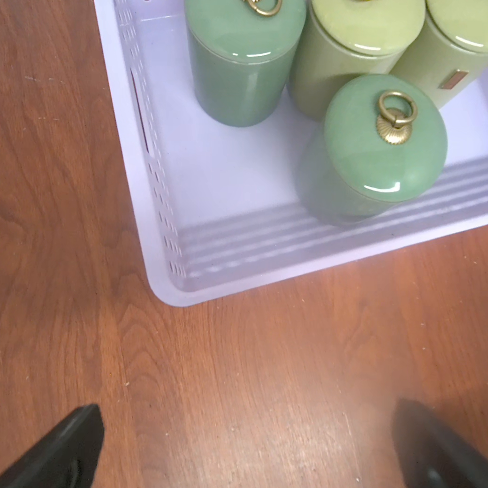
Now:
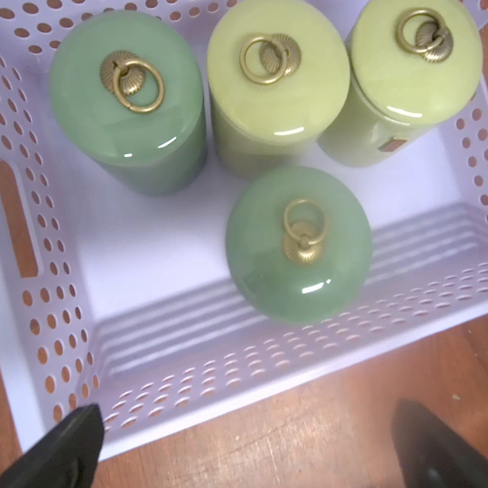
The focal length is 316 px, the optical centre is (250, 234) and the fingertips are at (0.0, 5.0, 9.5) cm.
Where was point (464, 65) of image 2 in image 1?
out of view
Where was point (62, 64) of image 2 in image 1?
out of view
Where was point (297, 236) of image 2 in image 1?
[392, 116]
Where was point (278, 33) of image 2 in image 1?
out of view
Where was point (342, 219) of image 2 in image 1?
[424, 114]
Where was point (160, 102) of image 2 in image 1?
[278, 9]
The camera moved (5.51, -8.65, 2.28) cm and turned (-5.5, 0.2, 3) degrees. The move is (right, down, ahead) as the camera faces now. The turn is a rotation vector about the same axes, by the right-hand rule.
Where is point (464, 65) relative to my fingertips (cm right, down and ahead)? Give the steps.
In image 1: out of view, so can't triangulate
Depth ≈ 17.8 cm
Right of the camera ≈ 12.1 cm
Down from the camera ≈ -8.9 cm
From the fingertips = (right, down, depth) − fingertips = (12.1, -8.9, 17.8) − (0.0, 5.0, 9.5) = (12.1, -13.9, 8.3) cm
Would the fingertips close on that exact spot? no
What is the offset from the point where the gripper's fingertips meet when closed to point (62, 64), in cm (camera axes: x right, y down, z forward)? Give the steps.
In image 1: out of view, so can't triangulate
Depth ≈ 16.2 cm
Right of the camera ≈ -9.7 cm
Down from the camera ≈ -8.2 cm
From the fingertips = (right, down, depth) − fingertips = (-9.7, -8.2, 16.2) − (0.0, 5.0, 9.5) = (-9.7, -13.2, 6.7) cm
Would the fingertips close on that exact spot? no
